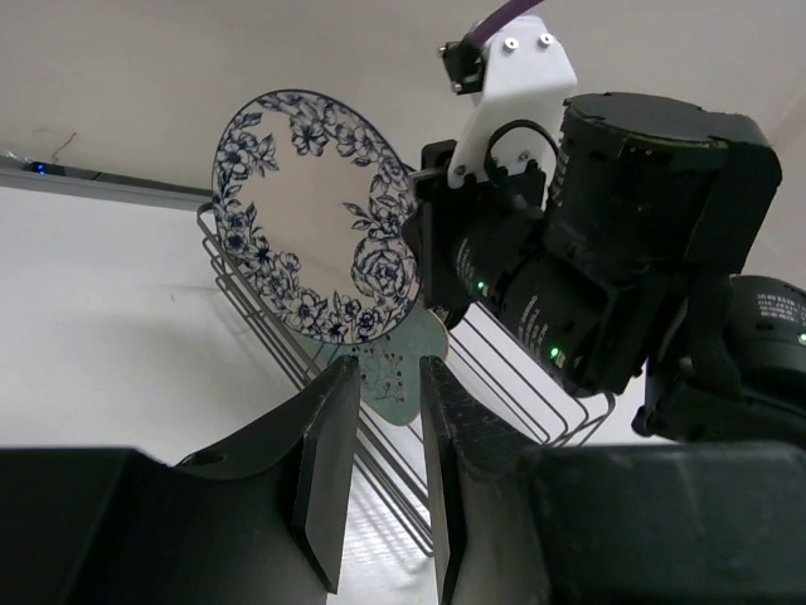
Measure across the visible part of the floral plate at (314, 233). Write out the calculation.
Actual span: about 21.1 cm
Edge pixels: (306, 91), (322, 340)
Span in pixels = sqrt((322 - 306)^2 + (340 - 91)^2) = 250 px
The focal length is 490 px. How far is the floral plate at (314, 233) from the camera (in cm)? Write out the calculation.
Depth = focal length * actual span / span in pixels = 490 * 21.1 / 250 = 41.4 cm
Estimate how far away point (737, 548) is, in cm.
2.9
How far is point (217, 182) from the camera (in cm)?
43.0
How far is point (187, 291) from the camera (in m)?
0.545
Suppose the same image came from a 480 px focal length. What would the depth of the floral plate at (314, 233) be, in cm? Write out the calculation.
Depth = focal length * actual span / span in pixels = 480 * 21.1 / 250 = 40.5 cm
